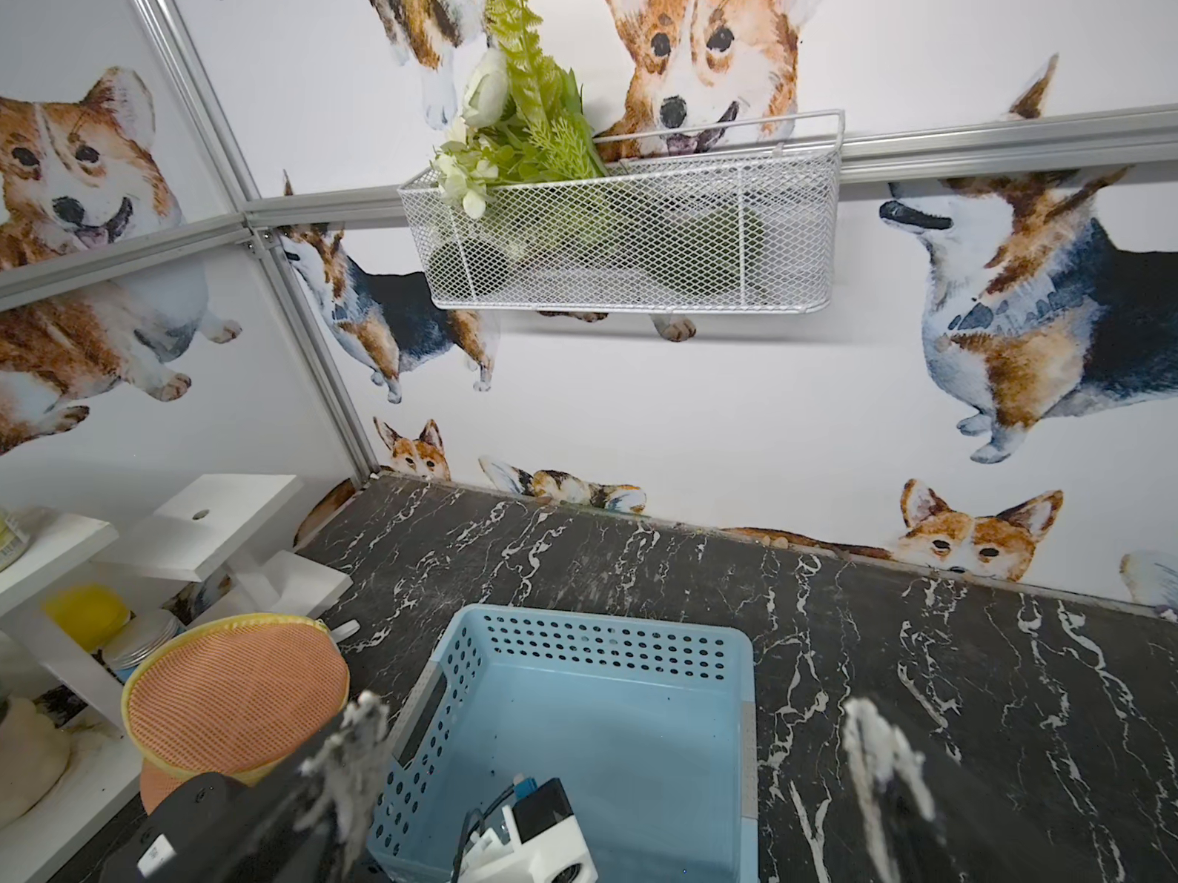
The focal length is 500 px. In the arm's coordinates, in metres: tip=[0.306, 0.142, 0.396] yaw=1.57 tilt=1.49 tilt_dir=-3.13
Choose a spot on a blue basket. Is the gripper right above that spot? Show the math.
Blue basket: at (606, 633)
Spot straight below the gripper: below the image
Error right in the image ≈ -0.057 m
Error up in the image ≈ 0.281 m
Image right, in the arm's axes = (cos(yaw), sin(yaw)) = (cos(1.57), sin(1.57)) = (0.001, 1.000)
Image up, in the arm's axes = (-sin(yaw), cos(yaw)) = (-1.000, 0.001)
Move = error right × image right + error up × image up = -0.057 × (0.001, 1.000) + 0.281 × (-1.000, 0.001) = (-0.281, -0.057) m
New position = tip + move = (0.306, 0.142) + (-0.281, -0.057) = (0.025, 0.085) m
Distance to move = √((-0.281)² + (-0.057)²) = 0.287 m
Lined up (within 0.02 m)? 0.287 ≥ 0.02, so no
